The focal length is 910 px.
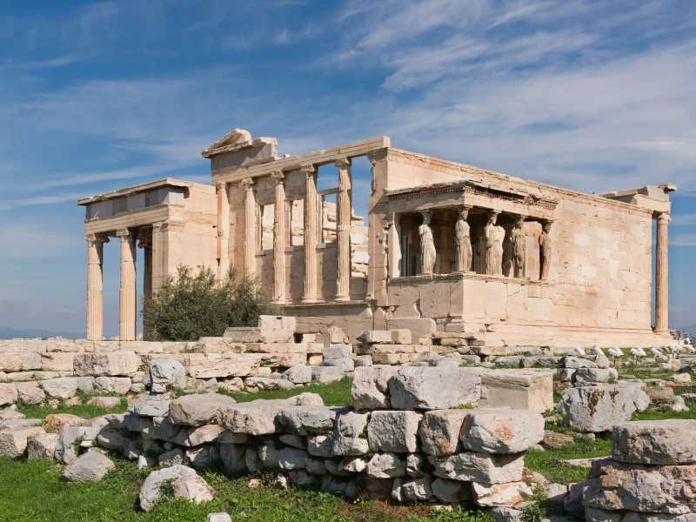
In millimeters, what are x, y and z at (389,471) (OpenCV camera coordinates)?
(357, 1821, 7828)

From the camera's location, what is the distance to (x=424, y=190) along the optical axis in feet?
86.3

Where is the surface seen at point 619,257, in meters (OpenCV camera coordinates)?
(10.19, -0.15, 34.09)

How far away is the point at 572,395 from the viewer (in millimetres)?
10391

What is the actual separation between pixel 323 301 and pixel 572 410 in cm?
1931

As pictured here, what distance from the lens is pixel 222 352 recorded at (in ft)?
62.9

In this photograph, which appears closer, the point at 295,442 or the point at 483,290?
the point at 295,442

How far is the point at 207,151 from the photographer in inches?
1336

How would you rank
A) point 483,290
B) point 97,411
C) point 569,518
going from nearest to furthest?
point 569,518 < point 97,411 < point 483,290

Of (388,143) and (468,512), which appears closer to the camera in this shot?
(468,512)

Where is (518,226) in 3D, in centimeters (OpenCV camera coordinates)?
(519, -105, 2769)

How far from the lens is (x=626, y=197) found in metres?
35.6

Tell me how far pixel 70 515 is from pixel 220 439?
1680 mm

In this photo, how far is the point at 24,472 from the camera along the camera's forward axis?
1084cm

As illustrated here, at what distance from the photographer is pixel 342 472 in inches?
326

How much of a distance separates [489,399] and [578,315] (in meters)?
22.2

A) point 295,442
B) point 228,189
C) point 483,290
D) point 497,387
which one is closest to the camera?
point 295,442

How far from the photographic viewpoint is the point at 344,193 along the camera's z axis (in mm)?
29078

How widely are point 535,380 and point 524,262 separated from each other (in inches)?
674

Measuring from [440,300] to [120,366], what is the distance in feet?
36.3

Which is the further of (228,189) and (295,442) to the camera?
(228,189)

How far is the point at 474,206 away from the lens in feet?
84.5

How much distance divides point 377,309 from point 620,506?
20894 millimetres
